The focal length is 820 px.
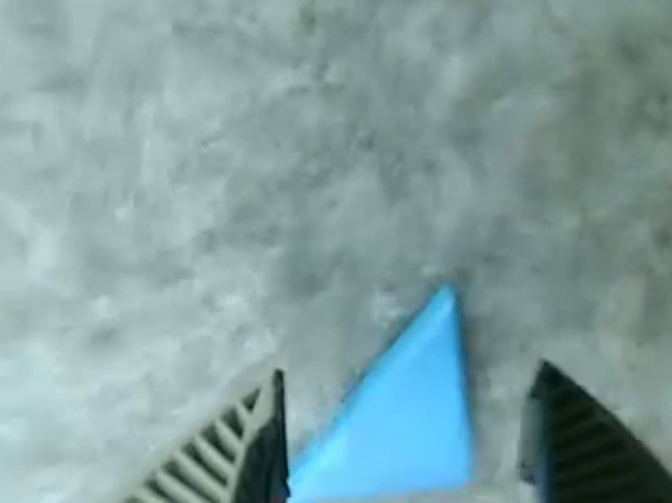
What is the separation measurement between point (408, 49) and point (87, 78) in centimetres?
4.4

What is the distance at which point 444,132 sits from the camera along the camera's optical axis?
0.380ft

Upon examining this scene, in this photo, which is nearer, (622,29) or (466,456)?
(622,29)

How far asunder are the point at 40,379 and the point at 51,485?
2.1cm

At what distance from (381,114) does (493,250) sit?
0.026 metres

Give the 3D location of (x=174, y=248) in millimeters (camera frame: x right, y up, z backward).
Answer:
(-24, 0, -124)

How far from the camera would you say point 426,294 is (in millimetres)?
125

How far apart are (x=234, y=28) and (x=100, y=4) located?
0.018m

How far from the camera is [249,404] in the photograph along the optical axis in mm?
116

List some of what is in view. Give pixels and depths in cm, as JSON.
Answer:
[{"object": "blue triangle", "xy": [403, 424], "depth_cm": 12.8}, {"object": "grey tabletop", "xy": [611, 78], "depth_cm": 11.2}]

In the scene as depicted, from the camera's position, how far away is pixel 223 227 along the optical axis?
4.84 inches

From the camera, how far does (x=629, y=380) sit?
5.04 inches

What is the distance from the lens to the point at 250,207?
0.121m

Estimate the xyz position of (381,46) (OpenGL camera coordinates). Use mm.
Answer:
(6, 28, -112)

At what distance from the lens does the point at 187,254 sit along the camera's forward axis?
125mm

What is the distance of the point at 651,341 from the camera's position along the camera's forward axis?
0.411 ft
